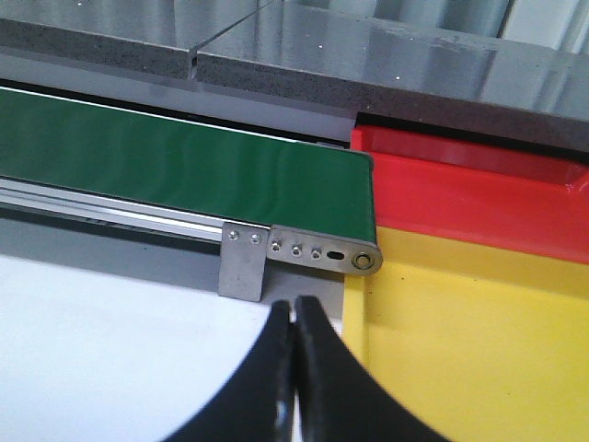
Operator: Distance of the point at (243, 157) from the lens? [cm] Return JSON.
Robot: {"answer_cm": 40.3}
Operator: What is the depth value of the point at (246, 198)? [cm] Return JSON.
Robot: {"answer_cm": 34.3}
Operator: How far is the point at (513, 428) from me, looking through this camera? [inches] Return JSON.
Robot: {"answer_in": 11.2}
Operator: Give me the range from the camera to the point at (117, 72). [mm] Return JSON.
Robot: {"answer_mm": 613}
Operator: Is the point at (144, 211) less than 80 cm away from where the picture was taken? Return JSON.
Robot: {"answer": true}
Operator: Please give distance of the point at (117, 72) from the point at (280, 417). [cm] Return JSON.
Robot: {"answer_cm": 63.1}
